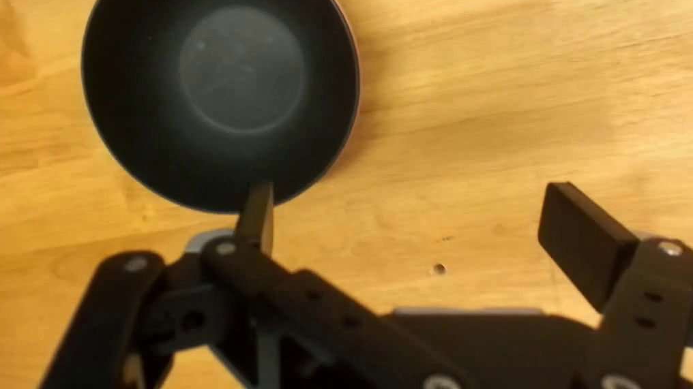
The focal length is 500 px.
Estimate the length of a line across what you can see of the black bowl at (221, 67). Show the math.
Physical size ≈ 18.8 cm
Edge pixels: (86, 99), (354, 43)
Apparent size = √((354 - 86)² + (99 - 43)²) = 274 px
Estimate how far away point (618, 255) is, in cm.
12.3
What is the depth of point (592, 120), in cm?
33.9
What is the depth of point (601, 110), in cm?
33.6
